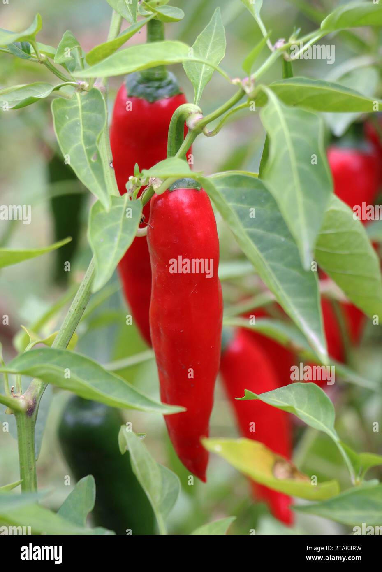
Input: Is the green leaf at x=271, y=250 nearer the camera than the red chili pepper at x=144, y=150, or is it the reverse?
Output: The green leaf.
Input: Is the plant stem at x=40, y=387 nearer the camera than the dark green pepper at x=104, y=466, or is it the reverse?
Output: The plant stem.
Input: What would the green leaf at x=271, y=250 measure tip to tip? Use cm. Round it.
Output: 8 centimeters.
